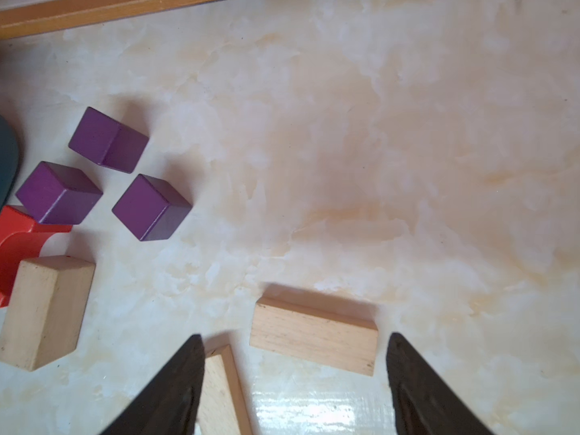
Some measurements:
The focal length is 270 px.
### Gust hitting the matte dark-purple cube located at <152, 209> on its centre-facing side: would it move left or right in the photo?
Left

### If you edit the photo so the red arched block located at <18, 237> and the matte dark-purple cube located at <152, 209> trade places, would the matte dark-purple cube located at <152, 209> then be on the left or right of the red arched block located at <18, 237>?
Left

### Which half of the picture (left or right) would you mask so that the red arched block located at <18, 237> disappears?
Left

